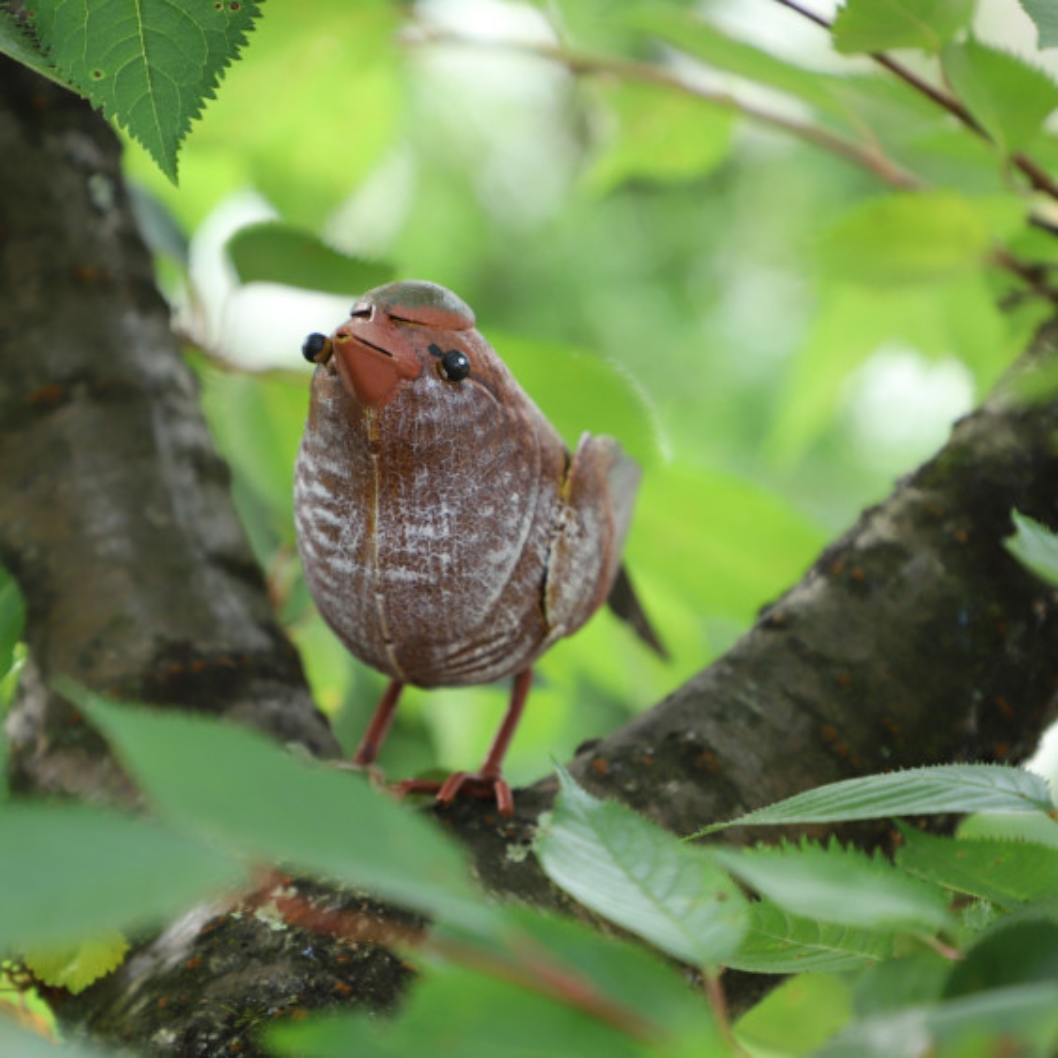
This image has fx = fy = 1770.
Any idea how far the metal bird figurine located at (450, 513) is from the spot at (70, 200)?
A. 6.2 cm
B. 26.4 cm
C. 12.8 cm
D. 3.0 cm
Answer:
B
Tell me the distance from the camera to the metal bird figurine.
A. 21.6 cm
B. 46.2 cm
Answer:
B
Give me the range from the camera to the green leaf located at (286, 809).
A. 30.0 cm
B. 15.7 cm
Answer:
A
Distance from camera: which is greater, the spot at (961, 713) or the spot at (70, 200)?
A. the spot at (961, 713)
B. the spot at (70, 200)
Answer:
B
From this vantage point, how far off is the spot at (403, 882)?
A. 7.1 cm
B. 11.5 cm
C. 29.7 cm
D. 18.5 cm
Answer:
C
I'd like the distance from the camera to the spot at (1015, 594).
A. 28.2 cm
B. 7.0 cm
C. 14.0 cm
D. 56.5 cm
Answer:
D
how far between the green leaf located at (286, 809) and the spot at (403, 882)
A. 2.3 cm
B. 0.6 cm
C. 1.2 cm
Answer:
A
